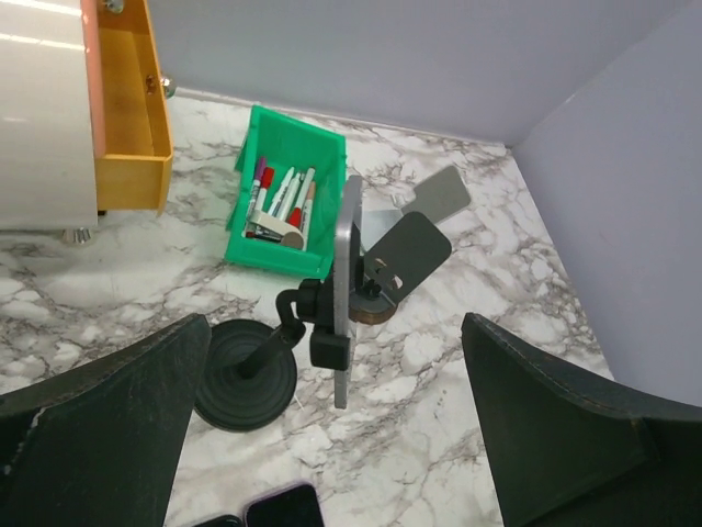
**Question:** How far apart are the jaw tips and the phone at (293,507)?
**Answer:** 32.5 centimeters

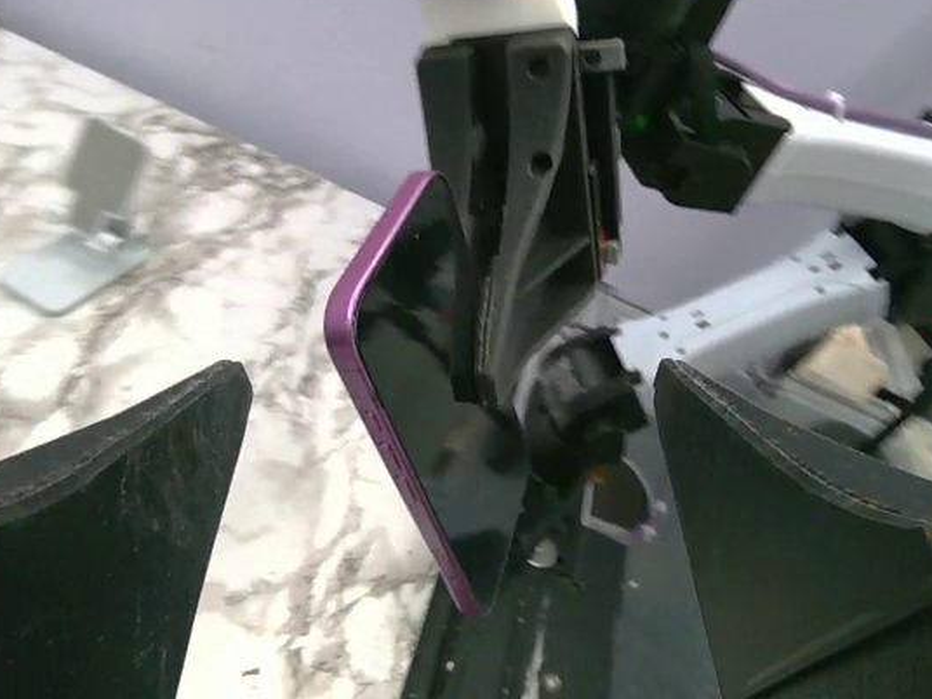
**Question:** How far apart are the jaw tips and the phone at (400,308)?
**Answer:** 3.2 centimeters

